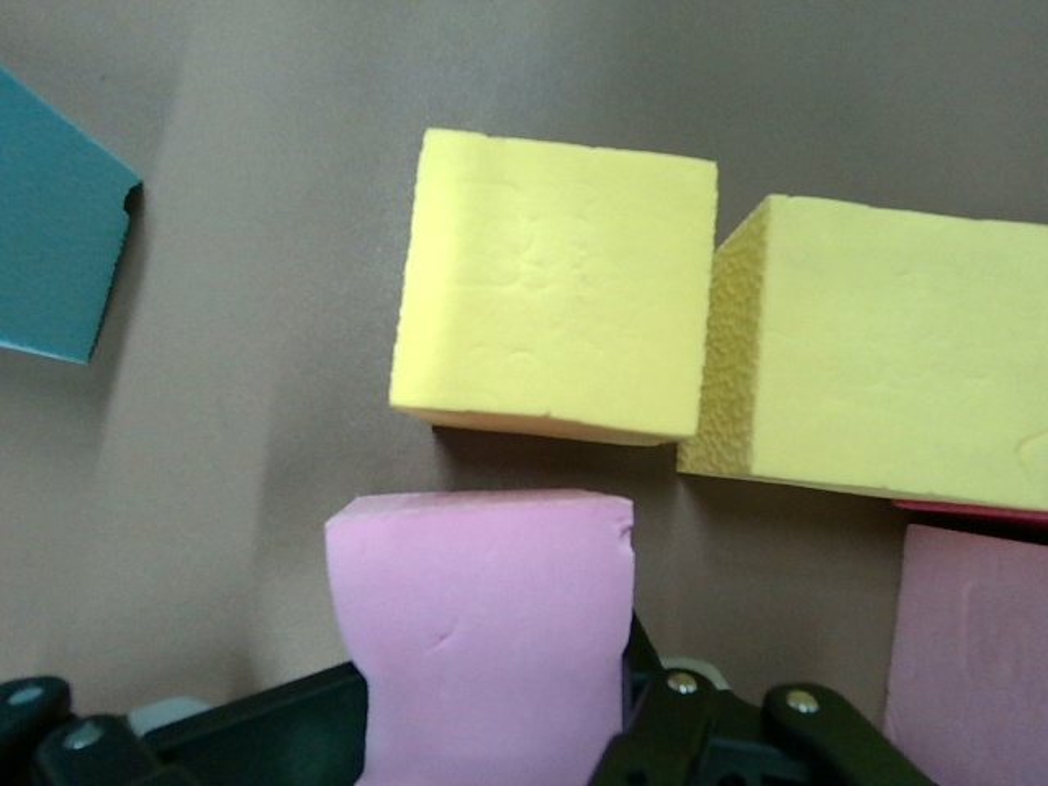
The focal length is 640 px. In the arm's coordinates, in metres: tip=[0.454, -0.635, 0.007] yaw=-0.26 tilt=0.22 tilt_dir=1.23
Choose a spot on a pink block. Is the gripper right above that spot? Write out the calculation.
Pink block: pixel (485, 601)
Going straight down, the gripper lands at: (489, 640)
Offset right in the image ≈ 0.002 m
Offset up in the image ≈ 0.018 m
Image right, in the arm's axes = (cos(yaw), sin(yaw)) = (cos(-0.26), sin(-0.26)) = (0.966, -0.257)
Image up, in the arm's axes = (-sin(yaw), cos(yaw)) = (0.257, 0.966)
Move = offset right * image right + offset up * image up = 0.002 * (0.966, -0.257) + 0.018 * (0.257, 0.966) = (0.007, 0.017) m
New position = tip + move = (0.454, -0.635) + (0.007, 0.017) = (0.461, -0.618) m
Length of the move = sqrt(0.007^2 + 0.017^2) = 0.018 m
Lined up (within 0.02 m)? 0.018 < 0.02, so yes
